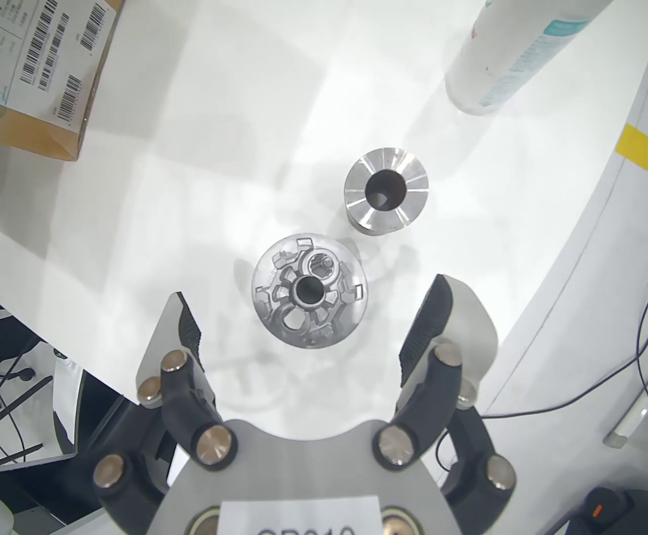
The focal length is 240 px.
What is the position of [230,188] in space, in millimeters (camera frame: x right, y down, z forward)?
(-62, -55, 171)

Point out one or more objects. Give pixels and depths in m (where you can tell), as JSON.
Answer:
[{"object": "white bottle", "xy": [507, 56], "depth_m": 0.091}, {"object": "steel sleeve", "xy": [405, 202], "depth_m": 0.107}, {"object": "ribbed disc", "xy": [304, 316]}]

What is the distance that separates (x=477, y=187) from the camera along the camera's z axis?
0.144 m

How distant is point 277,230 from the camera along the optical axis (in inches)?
6.67

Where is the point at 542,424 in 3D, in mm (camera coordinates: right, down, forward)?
(752, 523, 755)

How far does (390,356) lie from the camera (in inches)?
6.49

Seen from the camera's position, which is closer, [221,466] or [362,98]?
[221,466]

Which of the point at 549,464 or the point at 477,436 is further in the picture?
the point at 549,464

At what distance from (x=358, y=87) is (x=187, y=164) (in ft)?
0.426

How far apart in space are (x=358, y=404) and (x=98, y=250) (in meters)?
0.243

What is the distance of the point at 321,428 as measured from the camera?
0.180m

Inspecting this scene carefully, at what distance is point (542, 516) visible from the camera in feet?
2.550

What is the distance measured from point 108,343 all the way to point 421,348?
259 mm

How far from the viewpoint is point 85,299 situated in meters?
0.209

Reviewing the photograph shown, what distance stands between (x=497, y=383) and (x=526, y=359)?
0.120m

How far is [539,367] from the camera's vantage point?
737 mm

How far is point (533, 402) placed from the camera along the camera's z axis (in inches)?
29.58

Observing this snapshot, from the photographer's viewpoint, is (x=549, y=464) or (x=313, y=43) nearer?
(x=313, y=43)
